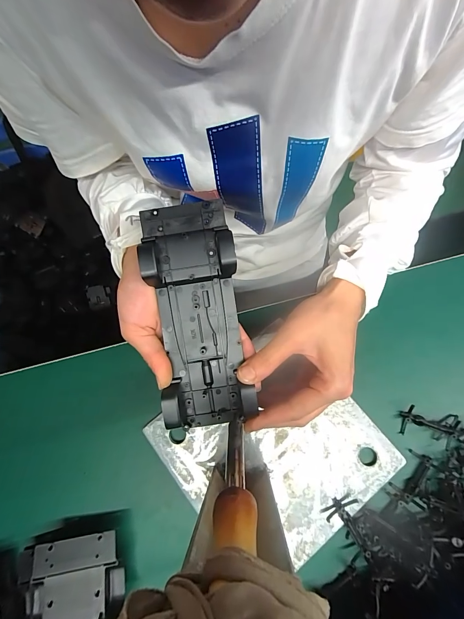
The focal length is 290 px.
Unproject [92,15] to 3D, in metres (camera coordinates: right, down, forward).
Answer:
(-0.086, -0.182, 0.180)

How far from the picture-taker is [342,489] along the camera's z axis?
11.51 inches

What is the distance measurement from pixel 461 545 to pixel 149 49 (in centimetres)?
46.6

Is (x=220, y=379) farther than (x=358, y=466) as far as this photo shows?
No

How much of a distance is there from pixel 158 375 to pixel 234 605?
171mm

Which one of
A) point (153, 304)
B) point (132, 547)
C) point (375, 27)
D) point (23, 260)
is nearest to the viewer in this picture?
point (375, 27)

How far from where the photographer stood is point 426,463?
297 mm

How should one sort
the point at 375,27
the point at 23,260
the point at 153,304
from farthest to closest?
1. the point at 23,260
2. the point at 153,304
3. the point at 375,27

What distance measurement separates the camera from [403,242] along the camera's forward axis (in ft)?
0.982

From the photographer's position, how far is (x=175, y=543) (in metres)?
0.284

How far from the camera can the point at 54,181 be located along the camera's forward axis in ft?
2.742

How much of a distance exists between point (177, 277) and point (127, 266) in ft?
0.169

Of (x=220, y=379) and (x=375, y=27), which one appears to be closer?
(x=375, y=27)

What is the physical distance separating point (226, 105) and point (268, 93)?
0.033 metres

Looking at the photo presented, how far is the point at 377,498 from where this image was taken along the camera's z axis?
11.65 inches

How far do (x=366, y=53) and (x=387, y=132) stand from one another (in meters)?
0.112

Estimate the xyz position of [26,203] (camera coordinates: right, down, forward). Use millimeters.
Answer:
(-669, -343, 948)

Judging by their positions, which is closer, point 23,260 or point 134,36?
point 134,36

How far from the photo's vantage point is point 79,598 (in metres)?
0.254

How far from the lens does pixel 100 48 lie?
194mm

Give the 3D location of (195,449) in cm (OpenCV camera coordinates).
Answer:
(-3.8, 14.6, 30.4)

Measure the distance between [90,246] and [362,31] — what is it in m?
0.899

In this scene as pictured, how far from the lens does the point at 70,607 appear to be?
25.1cm
